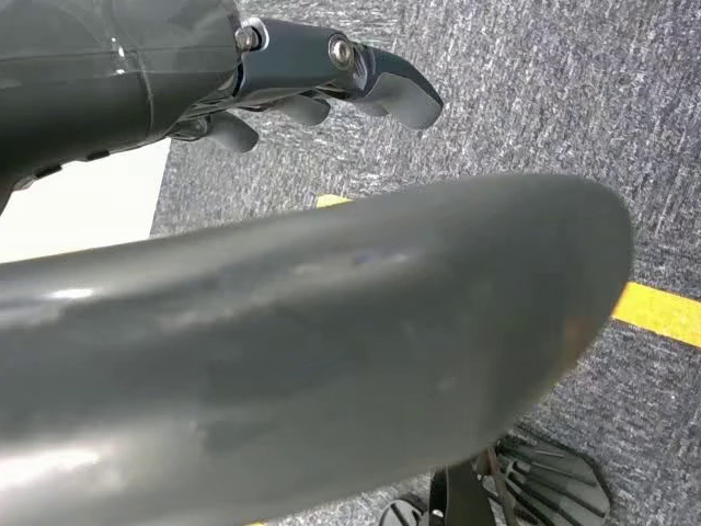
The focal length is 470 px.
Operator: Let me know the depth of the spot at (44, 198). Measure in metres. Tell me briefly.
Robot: The spot at (44, 198) lies at roughly 0.832 metres from the camera.
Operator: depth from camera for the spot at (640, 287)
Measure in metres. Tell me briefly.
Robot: From where the picture was taken, the spot at (640, 287) is about 0.459 metres away.
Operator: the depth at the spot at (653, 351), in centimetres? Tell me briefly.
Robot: From the lens, the spot at (653, 351) is about 45.4 centimetres away.
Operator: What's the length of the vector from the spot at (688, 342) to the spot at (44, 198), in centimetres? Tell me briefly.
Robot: The real-world distance between the spot at (688, 342) and the spot at (44, 198) is approximately 96.9 centimetres.
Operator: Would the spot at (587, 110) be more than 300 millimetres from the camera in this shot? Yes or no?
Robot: yes
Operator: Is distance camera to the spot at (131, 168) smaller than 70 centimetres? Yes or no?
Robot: no
